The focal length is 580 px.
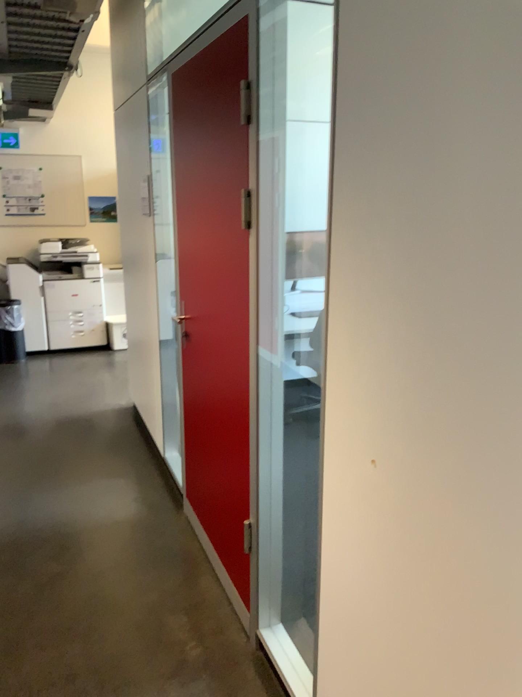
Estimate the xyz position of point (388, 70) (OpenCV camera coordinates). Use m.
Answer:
(0.24, -0.49, 1.06)

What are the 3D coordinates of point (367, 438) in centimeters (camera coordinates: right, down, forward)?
(23, 21, 126)

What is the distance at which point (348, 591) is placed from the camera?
140cm

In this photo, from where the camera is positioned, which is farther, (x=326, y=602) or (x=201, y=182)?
(x=201, y=182)

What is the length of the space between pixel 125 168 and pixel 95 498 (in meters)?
1.82

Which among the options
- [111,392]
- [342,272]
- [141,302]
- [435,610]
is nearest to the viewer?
[435,610]

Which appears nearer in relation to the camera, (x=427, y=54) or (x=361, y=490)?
(x=427, y=54)

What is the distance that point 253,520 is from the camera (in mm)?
2027

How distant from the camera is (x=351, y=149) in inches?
48.5

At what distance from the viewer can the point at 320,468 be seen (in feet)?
4.85

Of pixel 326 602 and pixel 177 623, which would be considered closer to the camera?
pixel 326 602

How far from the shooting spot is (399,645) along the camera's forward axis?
1207mm

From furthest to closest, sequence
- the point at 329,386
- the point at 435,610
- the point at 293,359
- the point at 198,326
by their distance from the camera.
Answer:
1. the point at 198,326
2. the point at 293,359
3. the point at 329,386
4. the point at 435,610

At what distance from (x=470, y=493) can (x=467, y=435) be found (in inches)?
3.8

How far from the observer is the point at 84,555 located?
8.59 feet

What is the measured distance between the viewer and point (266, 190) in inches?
68.3

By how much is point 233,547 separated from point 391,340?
149 cm

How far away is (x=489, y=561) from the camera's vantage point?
0.92 meters

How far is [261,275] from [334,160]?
1.79ft

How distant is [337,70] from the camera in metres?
1.25

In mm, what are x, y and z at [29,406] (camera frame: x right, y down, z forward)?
(-1742, 490, 4398)

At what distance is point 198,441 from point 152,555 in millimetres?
545

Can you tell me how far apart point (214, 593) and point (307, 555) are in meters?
0.49
